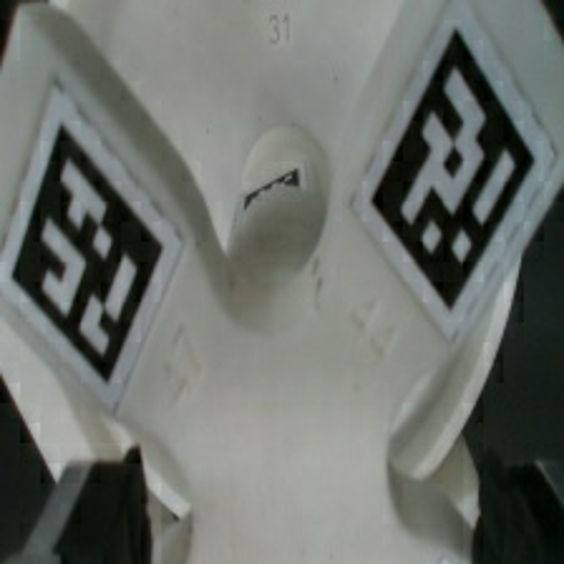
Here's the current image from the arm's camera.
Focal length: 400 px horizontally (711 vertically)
How far is the point at column 44, row 192 away from the point at column 431, row 348?
A) 7.2 cm
B) 11.1 cm
A

i need the depth for the point at column 353, row 101
A) 10.3 cm
B) 16.9 cm
B

What depth does the camera see the point at column 414, row 112 at?
A) 13.1 cm
B) 50.7 cm
C) 25.8 cm
D) 6.7 cm
D

Give the depth of the point at column 431, row 348 relative to the camera.
A) 7.6 cm
B) 16.0 cm
C) 23.2 cm
D) 11.0 cm
A

Estimate the distance from the camera to the point at column 81, row 210.
A) 12.9 cm
B) 7.1 cm
B

Which one's nearer, the point at column 33, row 424 or the point at column 44, row 192?
A) the point at column 44, row 192
B) the point at column 33, row 424
A

